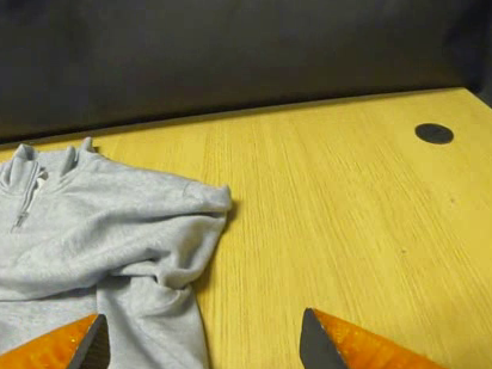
Which is farther from the spot the photo was taken from, the sweater at (60, 260) or the spot at (137, 338)? Answer: The farther one is the sweater at (60, 260).
distance the sweater at (60, 260) and the spot at (143, 86) Answer: About 346 mm.
What's the distance from my viewpoint to the spot at (332, 260)? Answer: The camera is 341 mm from the spot at (332, 260).
